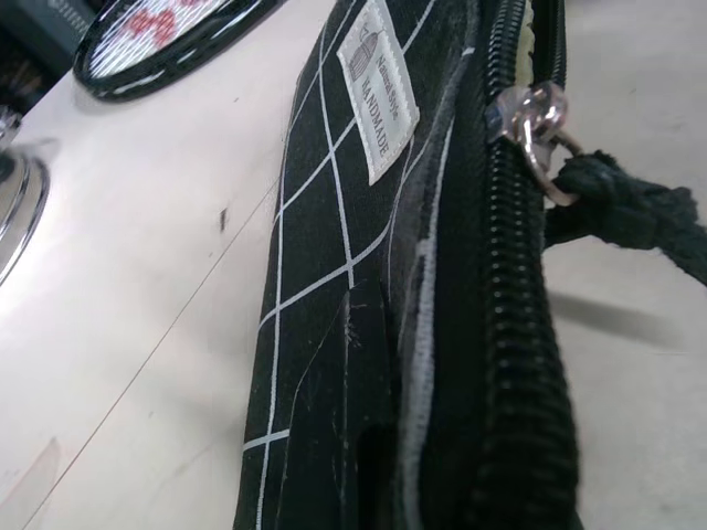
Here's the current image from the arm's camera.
Query: what depth is the white label at x=378, y=88 at
Use inches. Digits only.
Result: 5
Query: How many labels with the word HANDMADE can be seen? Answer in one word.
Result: One
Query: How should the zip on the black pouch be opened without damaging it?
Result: Hold the pouch steady and pull the cord on the zip slider gently along the line of the teeth.
Query: Measure the straight-line distance from the surface at x=73, y=428 to the white label at x=378, y=88. Use inches. Digits only.
Result: 7
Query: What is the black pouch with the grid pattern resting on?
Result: On a white tabletop
